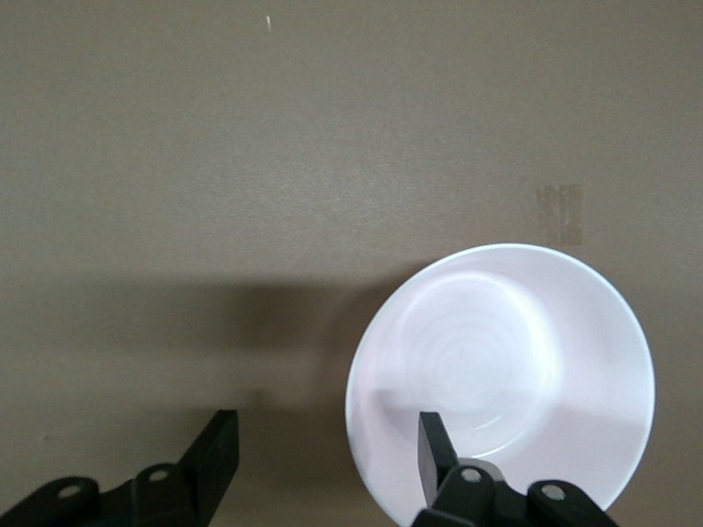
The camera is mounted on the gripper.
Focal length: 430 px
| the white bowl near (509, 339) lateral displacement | 84 millimetres right |
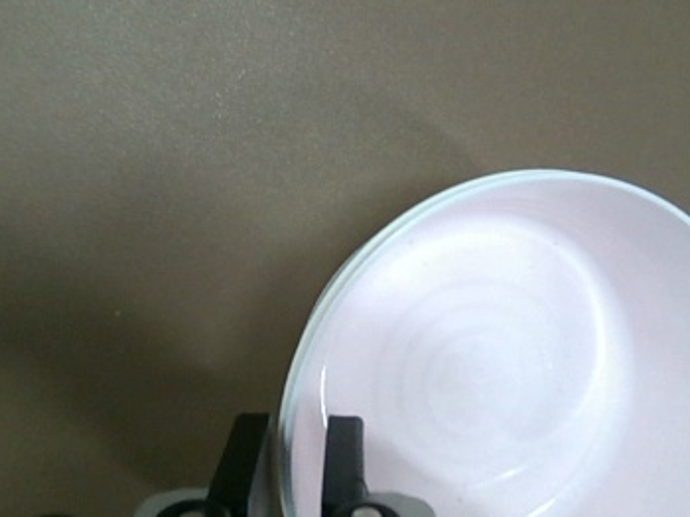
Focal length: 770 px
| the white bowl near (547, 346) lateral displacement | 64 millimetres right |
